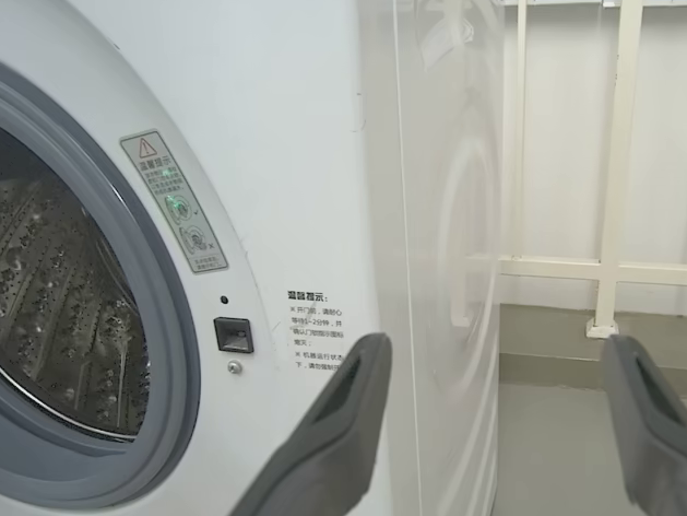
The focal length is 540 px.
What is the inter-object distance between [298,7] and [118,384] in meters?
0.63

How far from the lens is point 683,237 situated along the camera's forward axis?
1.16 meters

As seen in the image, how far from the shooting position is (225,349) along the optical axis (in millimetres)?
357

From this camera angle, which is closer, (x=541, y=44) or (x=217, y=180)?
(x=217, y=180)

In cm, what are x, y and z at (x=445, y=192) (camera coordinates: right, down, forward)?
(7.1, -4.7, 38.5)

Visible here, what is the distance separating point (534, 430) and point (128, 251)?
0.84 meters

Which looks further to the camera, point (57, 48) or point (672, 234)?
point (672, 234)

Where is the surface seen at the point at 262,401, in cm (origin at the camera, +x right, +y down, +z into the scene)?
(-5.1, 9.2, 35.8)

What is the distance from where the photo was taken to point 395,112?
0.29 metres

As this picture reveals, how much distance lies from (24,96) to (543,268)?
1.07 m

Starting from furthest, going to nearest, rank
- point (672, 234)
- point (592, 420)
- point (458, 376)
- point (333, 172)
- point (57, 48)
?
point (672, 234) → point (592, 420) → point (458, 376) → point (57, 48) → point (333, 172)

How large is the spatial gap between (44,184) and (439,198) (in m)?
0.60

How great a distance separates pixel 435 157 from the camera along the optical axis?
0.36m

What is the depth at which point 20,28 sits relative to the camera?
0.34m

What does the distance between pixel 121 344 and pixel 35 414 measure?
0.23 metres

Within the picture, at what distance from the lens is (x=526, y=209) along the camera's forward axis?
50.96 inches

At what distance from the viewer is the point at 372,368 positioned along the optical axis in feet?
0.32

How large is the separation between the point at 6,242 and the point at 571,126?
3.503 ft

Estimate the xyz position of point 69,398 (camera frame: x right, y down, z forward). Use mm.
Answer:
(-324, 173, 726)

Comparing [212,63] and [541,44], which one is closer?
[212,63]

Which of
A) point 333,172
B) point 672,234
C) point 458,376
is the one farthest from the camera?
point 672,234

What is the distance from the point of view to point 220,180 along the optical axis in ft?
0.99

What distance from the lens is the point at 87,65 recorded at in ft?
1.09
